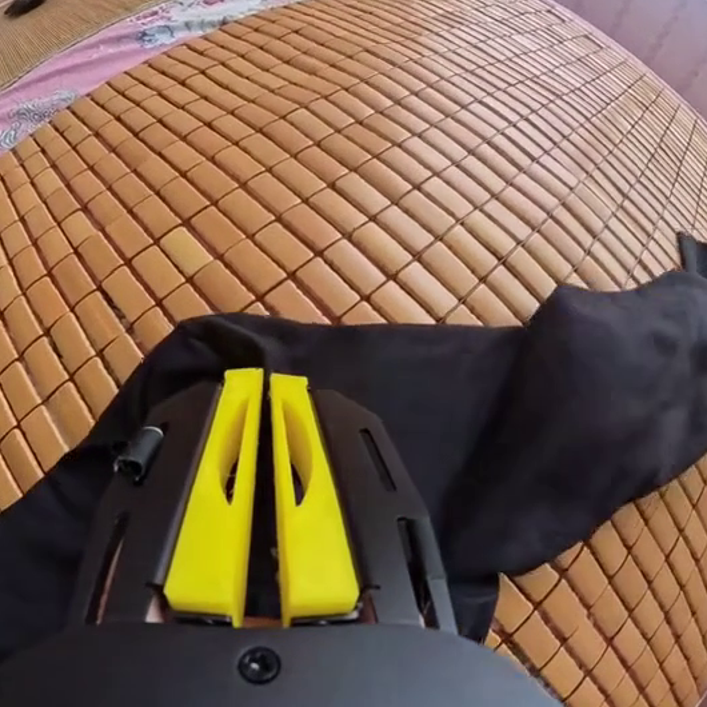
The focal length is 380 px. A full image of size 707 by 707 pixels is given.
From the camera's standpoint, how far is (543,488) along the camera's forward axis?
186mm

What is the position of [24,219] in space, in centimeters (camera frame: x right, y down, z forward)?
(-27.1, -12.1, 22.5)

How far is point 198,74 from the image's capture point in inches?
12.02

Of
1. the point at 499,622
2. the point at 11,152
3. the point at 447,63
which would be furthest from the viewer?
the point at 447,63

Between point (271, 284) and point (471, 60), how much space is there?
38.9 centimetres

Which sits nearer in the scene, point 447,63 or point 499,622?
point 499,622

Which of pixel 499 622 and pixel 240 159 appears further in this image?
pixel 240 159

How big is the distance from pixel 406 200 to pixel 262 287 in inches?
5.02

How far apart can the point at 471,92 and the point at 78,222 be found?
394 mm

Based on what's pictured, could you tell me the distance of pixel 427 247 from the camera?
258 millimetres

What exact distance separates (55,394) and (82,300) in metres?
0.07

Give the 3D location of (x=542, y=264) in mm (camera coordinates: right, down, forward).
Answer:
(145, -66, 268)

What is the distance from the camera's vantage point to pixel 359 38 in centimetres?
35.4

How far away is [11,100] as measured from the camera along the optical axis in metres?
0.28

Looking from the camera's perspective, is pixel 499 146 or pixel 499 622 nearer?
pixel 499 622

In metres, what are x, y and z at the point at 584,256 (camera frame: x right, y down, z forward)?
(0.194, -0.079, 0.280)

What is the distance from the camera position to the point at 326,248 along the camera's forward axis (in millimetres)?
245

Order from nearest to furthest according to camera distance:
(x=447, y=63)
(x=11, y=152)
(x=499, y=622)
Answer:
(x=499, y=622), (x=11, y=152), (x=447, y=63)

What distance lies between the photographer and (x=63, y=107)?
0.907ft

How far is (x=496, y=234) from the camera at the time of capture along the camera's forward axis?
0.27 meters

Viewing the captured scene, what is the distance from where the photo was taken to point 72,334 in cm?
20.1

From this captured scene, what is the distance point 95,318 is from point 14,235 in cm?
13.4

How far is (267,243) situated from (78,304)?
0.14 metres
